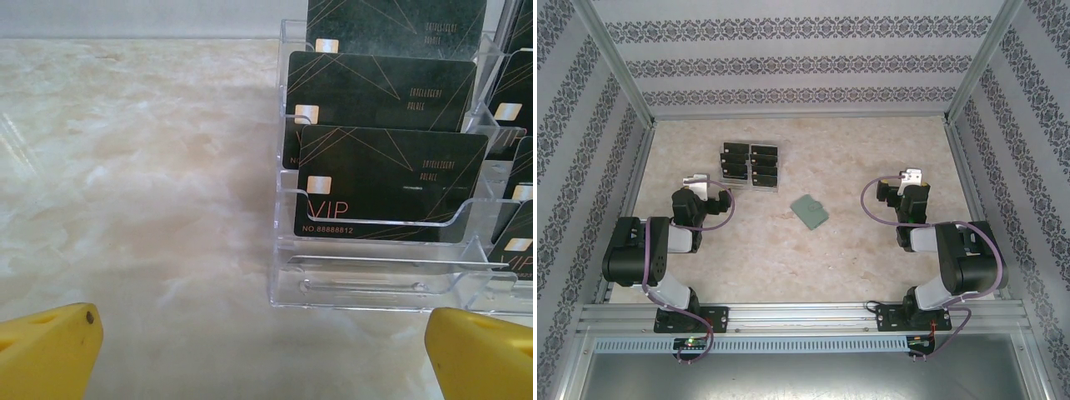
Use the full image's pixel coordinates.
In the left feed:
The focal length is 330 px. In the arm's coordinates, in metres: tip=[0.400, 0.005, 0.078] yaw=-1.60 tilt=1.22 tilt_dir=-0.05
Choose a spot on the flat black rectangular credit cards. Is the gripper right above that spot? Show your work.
Flat black rectangular credit cards: at (391, 178)
Going straight down, the gripper lands at: (253, 386)
Gap right in the picture ≈ 0.061 m
Gap up in the picture ≈ 0.075 m
Picture right, in the arm's axes = (cos(yaw), sin(yaw)) = (cos(-1.60), sin(-1.60)) = (-0.029, -1.000)
Picture up, in the arm's axes = (-sin(yaw), cos(yaw)) = (1.000, -0.029)
Move = gap right × picture right + gap up × picture up = 0.061 × (-0.029, -1.000) + 0.075 × (1.000, -0.029) = (0.073, -0.063) m
Target = tip + move = (0.400, 0.005) + (0.073, -0.063) = (0.473, -0.058) m
Length of the move = √(0.073² + (-0.063)²) = 0.096 m
Lined up (within 0.02 m)? 0.096 ≥ 0.02, so no
